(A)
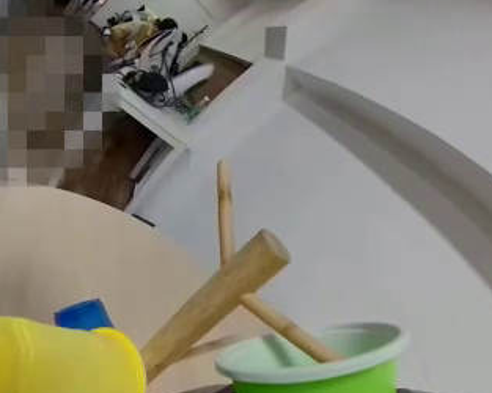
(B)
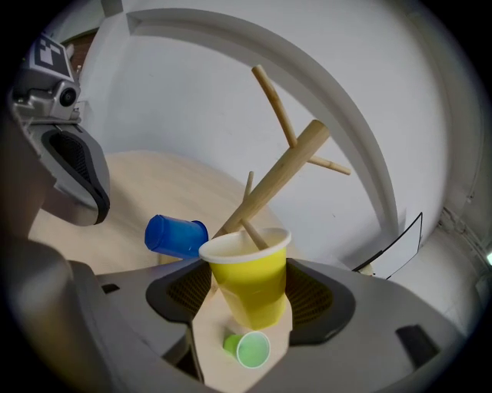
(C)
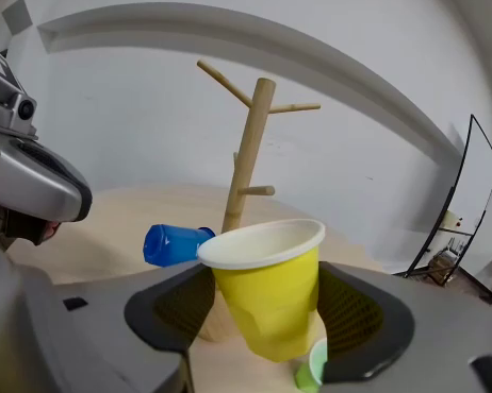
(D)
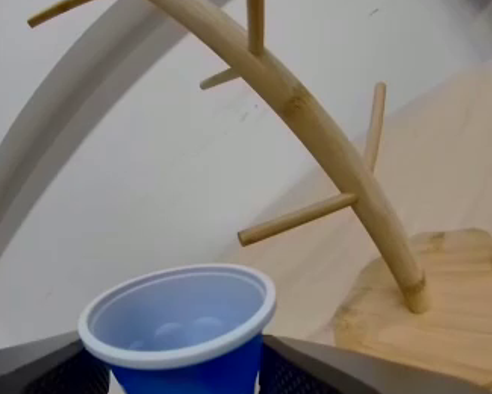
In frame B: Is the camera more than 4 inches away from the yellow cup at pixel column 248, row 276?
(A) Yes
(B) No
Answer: (B)
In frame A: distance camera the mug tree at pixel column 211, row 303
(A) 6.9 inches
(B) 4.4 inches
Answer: (B)
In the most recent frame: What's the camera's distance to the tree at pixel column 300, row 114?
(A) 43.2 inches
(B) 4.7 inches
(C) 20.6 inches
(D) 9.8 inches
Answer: (B)
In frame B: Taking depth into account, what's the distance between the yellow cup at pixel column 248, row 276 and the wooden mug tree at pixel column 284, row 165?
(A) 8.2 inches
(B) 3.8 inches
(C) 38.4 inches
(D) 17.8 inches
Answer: (B)
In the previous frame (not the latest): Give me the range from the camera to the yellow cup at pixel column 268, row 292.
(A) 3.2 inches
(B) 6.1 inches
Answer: (A)
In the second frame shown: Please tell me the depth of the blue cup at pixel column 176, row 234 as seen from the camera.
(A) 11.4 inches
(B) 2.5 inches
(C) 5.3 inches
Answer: (C)
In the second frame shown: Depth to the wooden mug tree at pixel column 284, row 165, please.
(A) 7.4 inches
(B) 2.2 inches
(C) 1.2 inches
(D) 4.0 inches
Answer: (D)
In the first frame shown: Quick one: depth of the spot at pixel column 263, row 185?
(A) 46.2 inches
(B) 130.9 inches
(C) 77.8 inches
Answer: (A)
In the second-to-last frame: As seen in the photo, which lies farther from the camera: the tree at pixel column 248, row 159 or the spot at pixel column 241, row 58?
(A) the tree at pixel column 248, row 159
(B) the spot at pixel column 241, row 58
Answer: (B)
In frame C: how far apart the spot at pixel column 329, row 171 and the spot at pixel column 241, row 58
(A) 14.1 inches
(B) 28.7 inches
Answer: (B)
